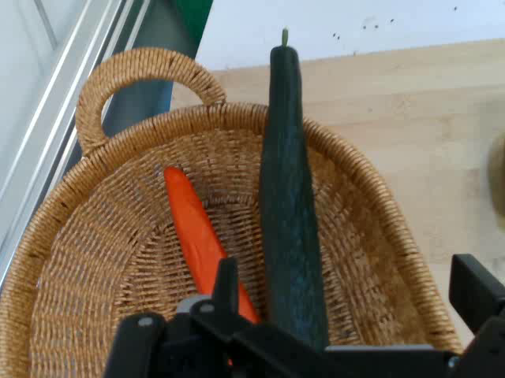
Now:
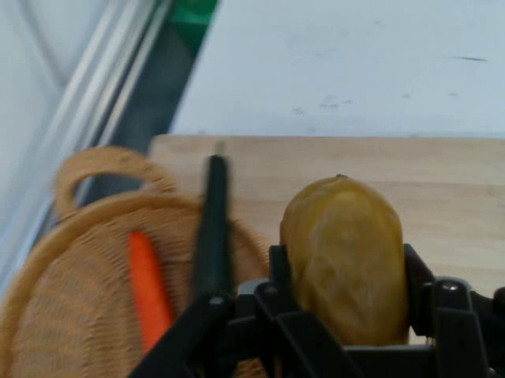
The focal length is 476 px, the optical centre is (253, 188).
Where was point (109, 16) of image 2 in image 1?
out of view
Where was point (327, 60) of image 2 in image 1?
out of view
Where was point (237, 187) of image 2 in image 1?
hidden
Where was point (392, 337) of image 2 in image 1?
out of view
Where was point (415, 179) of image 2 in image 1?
[492, 84]
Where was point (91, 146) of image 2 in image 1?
hidden
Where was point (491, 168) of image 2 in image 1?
out of view
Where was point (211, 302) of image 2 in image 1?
on the gripper
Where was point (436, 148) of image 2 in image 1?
out of view
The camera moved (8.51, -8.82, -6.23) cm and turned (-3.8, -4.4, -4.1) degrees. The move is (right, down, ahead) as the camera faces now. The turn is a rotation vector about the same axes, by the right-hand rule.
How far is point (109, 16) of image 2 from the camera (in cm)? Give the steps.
In image 1: out of view, so can't triangulate
Depth ≈ 63.7 cm
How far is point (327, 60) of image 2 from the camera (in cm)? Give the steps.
In image 1: out of view, so can't triangulate
Depth ≈ 52.1 cm
